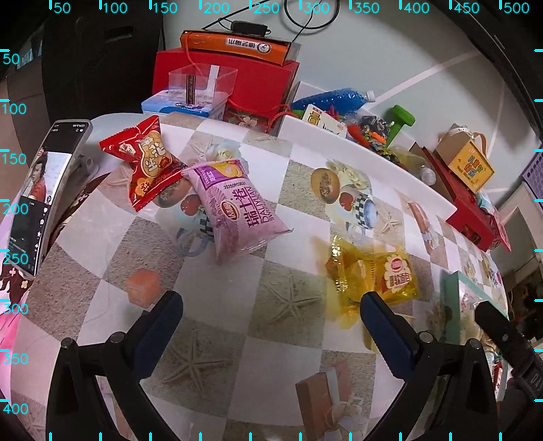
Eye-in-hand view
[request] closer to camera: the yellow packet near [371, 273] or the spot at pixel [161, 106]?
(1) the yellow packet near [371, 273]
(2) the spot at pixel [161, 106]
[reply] (1)
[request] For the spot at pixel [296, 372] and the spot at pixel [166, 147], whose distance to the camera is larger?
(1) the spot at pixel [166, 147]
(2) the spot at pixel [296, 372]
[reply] (1)
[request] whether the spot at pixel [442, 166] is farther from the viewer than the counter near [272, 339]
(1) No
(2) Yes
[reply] (2)
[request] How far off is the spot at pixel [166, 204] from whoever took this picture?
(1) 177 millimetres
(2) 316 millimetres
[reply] (1)
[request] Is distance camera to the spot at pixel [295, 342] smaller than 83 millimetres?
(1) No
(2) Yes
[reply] (1)
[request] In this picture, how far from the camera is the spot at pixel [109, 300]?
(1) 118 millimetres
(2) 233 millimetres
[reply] (1)
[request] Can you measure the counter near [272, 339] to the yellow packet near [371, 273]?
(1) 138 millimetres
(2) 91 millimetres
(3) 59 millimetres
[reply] (2)
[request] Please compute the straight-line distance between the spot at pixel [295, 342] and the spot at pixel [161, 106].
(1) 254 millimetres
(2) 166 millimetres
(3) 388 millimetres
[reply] (3)
